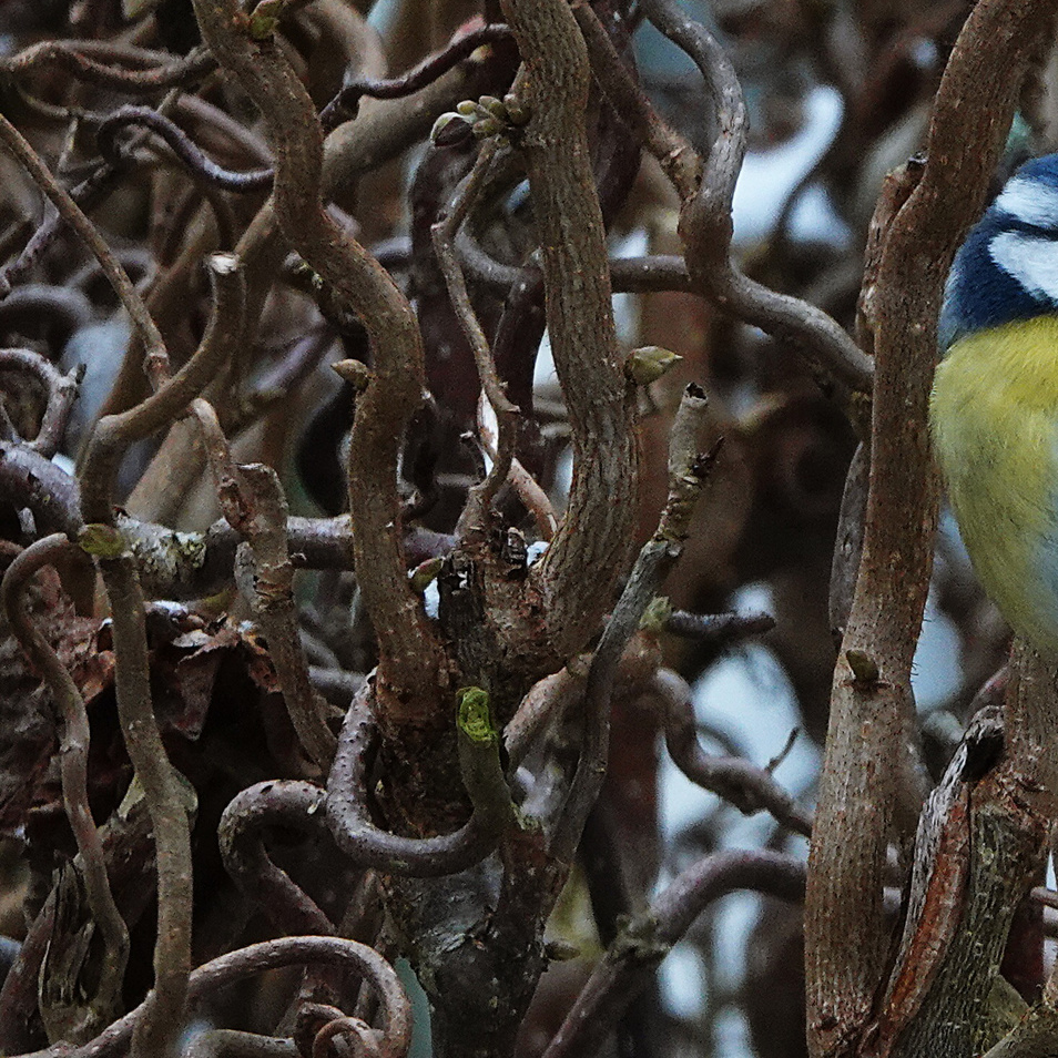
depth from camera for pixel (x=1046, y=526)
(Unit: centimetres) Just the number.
49
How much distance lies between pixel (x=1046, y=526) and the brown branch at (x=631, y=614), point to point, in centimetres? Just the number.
8
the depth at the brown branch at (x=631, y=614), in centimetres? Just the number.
44
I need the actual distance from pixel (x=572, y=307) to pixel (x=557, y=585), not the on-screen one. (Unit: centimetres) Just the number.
4
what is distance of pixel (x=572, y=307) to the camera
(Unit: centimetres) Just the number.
41
